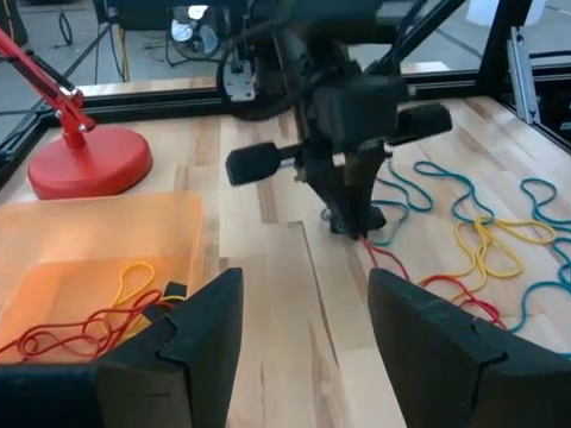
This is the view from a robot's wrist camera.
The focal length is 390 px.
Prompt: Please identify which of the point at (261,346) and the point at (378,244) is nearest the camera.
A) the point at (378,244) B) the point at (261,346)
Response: B

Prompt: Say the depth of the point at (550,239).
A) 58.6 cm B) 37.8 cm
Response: B

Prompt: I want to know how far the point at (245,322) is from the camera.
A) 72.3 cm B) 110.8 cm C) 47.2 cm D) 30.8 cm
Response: D

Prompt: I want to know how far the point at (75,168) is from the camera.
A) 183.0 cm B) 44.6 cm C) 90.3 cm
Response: B

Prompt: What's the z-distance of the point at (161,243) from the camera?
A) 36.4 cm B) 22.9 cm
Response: A

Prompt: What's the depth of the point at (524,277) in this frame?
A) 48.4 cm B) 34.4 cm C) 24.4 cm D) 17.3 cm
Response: B

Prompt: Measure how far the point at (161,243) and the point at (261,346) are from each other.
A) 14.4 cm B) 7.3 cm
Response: A

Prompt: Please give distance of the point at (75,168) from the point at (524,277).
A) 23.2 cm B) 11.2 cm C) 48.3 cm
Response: C

